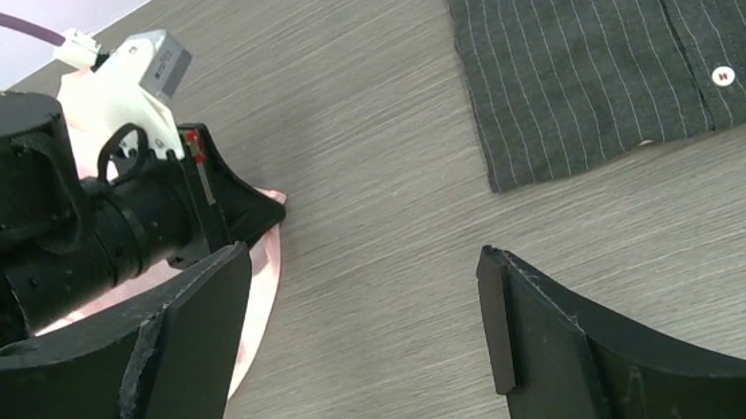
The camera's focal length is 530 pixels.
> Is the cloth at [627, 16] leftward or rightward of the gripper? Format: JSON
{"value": "right"}
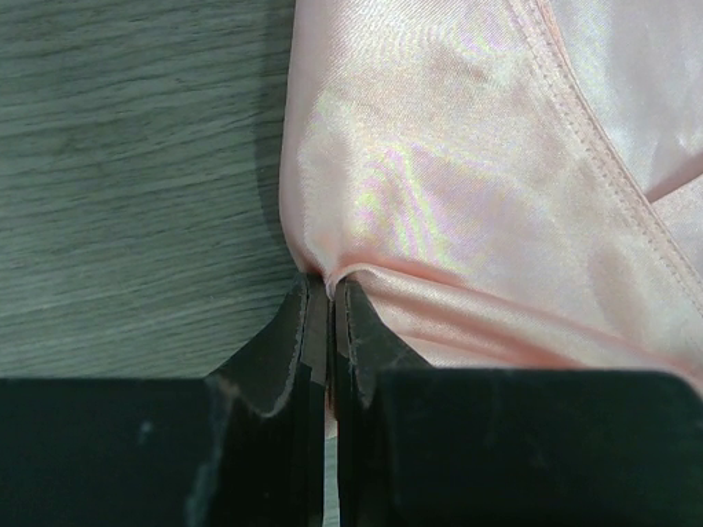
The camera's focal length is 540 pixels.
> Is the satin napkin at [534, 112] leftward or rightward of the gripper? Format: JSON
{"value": "right"}
